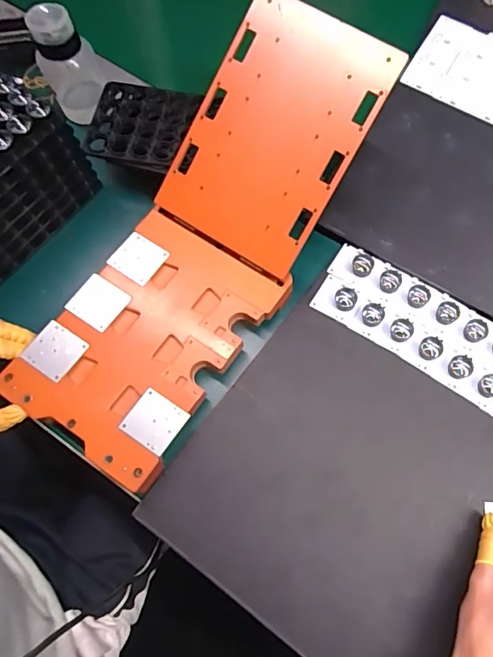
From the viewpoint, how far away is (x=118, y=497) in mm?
613

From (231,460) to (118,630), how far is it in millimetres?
292

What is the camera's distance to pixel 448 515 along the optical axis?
40.6 cm

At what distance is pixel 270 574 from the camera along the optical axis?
404 mm

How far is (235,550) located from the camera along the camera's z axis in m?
0.413

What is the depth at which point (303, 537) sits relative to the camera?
0.414 m

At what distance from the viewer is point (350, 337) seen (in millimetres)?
467

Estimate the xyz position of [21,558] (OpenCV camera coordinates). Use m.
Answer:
(-0.239, 0.250, 0.531)

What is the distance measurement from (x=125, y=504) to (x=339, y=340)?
0.354m

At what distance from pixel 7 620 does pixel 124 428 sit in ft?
0.552

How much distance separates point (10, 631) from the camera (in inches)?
15.02

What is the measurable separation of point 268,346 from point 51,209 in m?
0.279

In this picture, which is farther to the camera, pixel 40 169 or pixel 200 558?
pixel 40 169

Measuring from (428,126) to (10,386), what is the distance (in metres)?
0.539

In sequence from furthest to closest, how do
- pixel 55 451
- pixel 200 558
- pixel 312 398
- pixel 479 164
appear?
1. pixel 55 451
2. pixel 479 164
3. pixel 312 398
4. pixel 200 558

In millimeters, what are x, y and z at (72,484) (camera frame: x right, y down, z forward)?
(-219, 201, 625)

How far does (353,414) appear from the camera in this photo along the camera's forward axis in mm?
443

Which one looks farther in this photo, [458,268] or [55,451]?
[55,451]

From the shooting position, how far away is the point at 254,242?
0.459 meters

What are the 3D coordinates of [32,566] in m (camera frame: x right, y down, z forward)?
(-0.230, 0.261, 0.536)

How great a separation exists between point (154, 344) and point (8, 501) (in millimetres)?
323

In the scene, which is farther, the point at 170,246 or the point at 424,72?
the point at 424,72

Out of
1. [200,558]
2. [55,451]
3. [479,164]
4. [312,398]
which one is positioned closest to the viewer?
[200,558]
